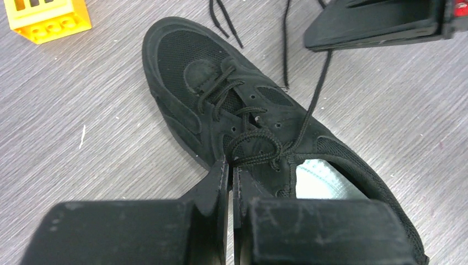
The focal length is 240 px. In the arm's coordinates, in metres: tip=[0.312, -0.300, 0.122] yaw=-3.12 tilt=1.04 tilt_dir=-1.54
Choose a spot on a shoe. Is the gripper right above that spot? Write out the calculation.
Shoe: at (233, 116)
Spot straight below the gripper: (231, 167)
Error right in the picture ≈ 0.003 m
Error up in the picture ≈ 0.036 m
Picture right, in the arm's axes = (cos(yaw), sin(yaw)) = (cos(-3.12), sin(-3.12)) = (-1.000, -0.022)
Picture up, in the arm's axes = (-sin(yaw), cos(yaw)) = (0.022, -1.000)
Move = error right × picture right + error up × picture up = 0.003 × (-1.000, -0.022) + 0.036 × (0.022, -1.000) = (-0.002, -0.036) m
Target = tip + move = (0.312, -0.300) + (-0.002, -0.036) = (0.310, -0.336) m
Length of the move = √((-0.002)² + (-0.036)²) = 0.036 m
Lined up (within 0.02 m)? 0.036 ≥ 0.02, so no
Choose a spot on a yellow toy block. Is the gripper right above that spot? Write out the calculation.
Yellow toy block: at (44, 20)
Spot straight below the gripper: (231, 167)
Error right in the picture ≈ -0.189 m
Error up in the picture ≈ 0.145 m
Picture right, in the arm's axes = (cos(yaw), sin(yaw)) = (cos(-3.12), sin(-3.12)) = (-1.000, -0.022)
Picture up, in the arm's axes = (-sin(yaw), cos(yaw)) = (0.022, -1.000)
Move = error right × picture right + error up × picture up = -0.189 × (-1.000, -0.022) + 0.145 × (0.022, -1.000) = (0.192, -0.141) m
Target = tip + move = (0.312, -0.300) + (0.192, -0.141) = (0.504, -0.441) m
Length of the move = √(0.192² + (-0.141)²) = 0.238 m
Lined up (within 0.02 m)? 0.238 ≥ 0.02, so no
